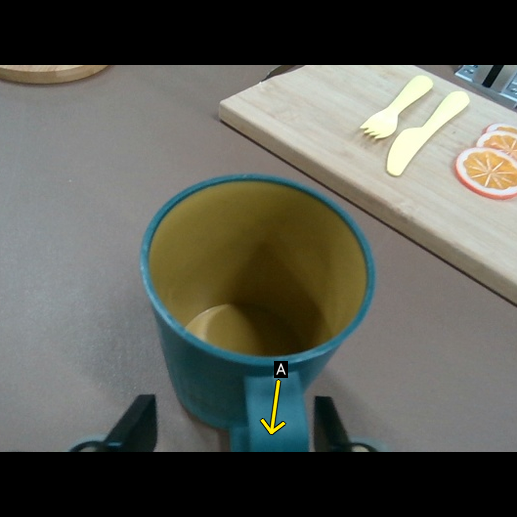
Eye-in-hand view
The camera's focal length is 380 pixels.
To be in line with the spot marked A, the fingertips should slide 14 mm right.
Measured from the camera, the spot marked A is 110 mm away.
